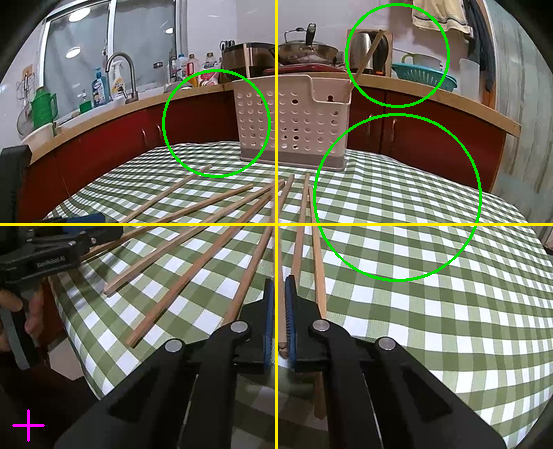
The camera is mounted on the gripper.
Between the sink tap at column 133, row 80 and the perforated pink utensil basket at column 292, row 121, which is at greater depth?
the sink tap

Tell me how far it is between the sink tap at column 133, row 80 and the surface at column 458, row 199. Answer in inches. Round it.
57 inches

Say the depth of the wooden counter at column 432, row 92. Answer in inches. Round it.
13 inches

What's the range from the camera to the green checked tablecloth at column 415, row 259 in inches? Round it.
6 inches

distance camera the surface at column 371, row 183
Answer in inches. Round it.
11 inches

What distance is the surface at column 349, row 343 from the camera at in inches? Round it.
3 inches

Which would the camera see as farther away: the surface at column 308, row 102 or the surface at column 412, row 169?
the surface at column 412, row 169

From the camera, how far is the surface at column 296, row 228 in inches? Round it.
8 inches

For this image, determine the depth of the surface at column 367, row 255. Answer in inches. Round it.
6 inches

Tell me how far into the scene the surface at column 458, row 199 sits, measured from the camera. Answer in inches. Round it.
9 inches

